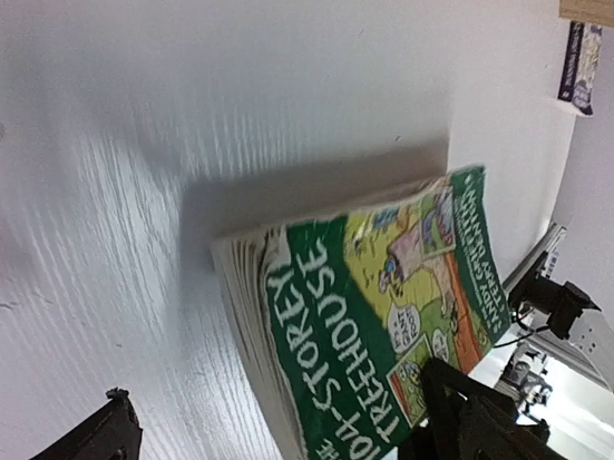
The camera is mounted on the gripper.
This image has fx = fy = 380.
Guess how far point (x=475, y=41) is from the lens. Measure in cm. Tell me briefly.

That's 23.7 centimeters.

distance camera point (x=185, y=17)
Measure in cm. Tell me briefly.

Maybe 11.4 centimeters.

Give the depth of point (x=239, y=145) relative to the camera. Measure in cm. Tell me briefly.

About 15.0 centimeters from the camera.

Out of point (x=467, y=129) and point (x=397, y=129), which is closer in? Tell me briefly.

Looks like point (x=397, y=129).

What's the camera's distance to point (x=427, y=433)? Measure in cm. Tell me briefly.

It's about 21.1 centimeters away.

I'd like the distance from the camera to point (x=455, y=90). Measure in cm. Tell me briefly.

About 24.1 centimeters from the camera.

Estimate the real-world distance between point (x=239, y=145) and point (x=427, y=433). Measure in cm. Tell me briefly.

About 20.5 centimeters.

